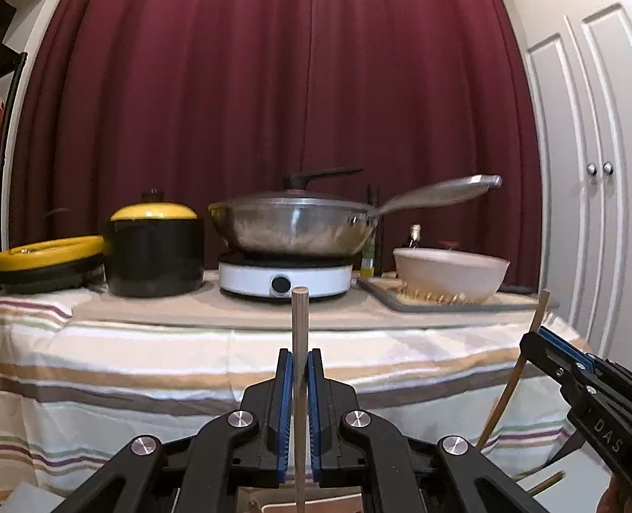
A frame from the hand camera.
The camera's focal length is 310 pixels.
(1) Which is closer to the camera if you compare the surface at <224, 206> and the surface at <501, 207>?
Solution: The surface at <224, 206>
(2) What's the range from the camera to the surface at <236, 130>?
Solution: Approx. 0.811 meters
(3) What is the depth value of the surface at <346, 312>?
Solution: Approx. 0.477 meters
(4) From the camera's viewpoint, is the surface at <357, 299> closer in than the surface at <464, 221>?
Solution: Yes
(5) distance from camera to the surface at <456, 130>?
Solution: Approx. 0.877 meters
